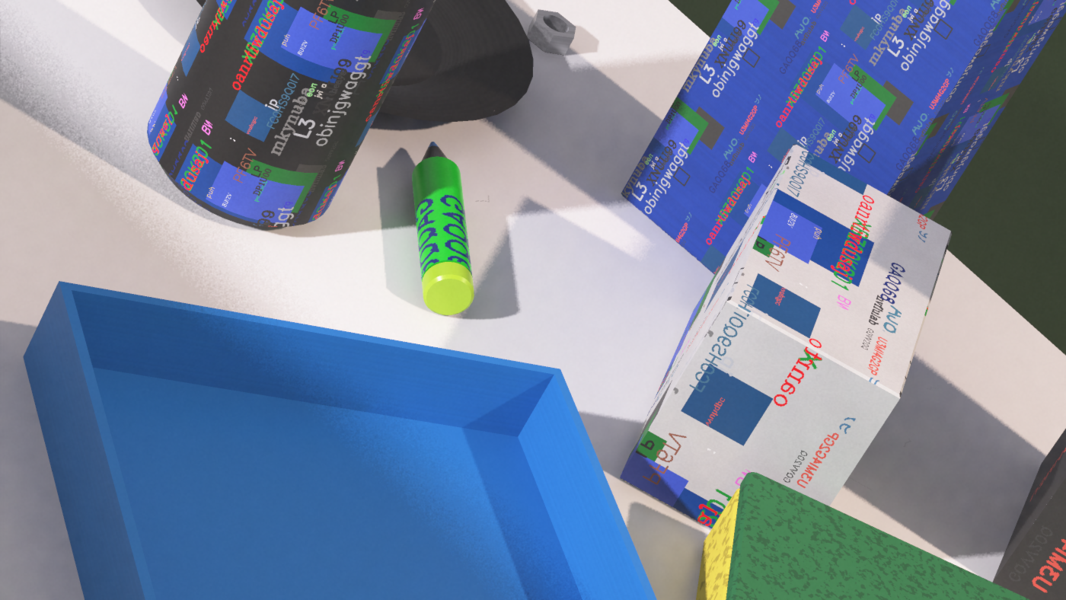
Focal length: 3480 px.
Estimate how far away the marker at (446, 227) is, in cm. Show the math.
True size ≈ 1.7 cm
Opposite edges: (416, 231), (466, 225)
Size in pixels = sqrt((466 - 416)^2 + (231 - 225)^2) = 50 px
Distance = focal length * true size / size in pixels = 3480 * 1.7 / 50 = 118.3 cm
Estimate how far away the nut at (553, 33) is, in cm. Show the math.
True size ≈ 1.7 cm
Opposite edges: (532, 21), (570, 43)
Size in pixels = sqrt((570 - 532)^2 + (43 - 21)^2) = 44 px
Distance = focal length * true size / size in pixels = 3480 * 1.7 / 44 = 134.5 cm
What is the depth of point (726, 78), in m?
1.22
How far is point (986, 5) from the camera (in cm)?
115.5
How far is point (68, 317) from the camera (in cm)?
100.2
